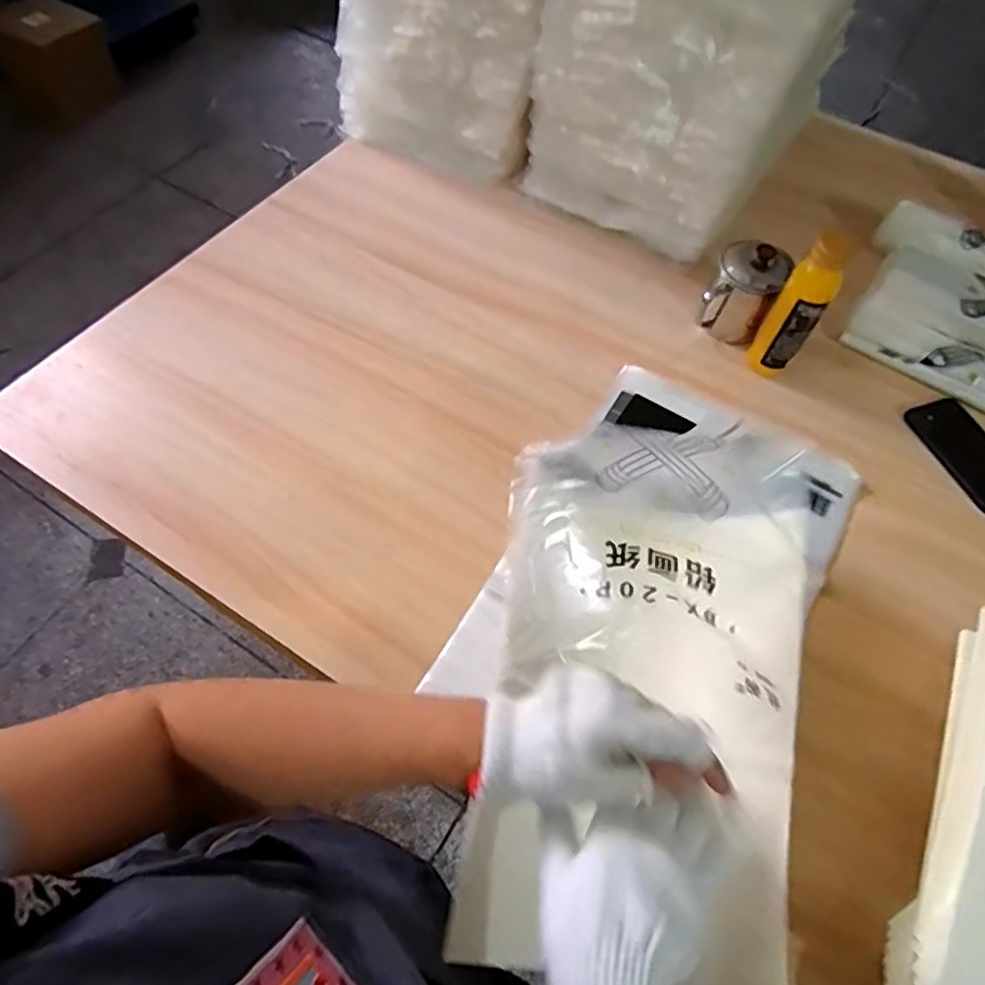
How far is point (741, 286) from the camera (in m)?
0.748
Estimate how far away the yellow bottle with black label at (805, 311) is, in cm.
71.8
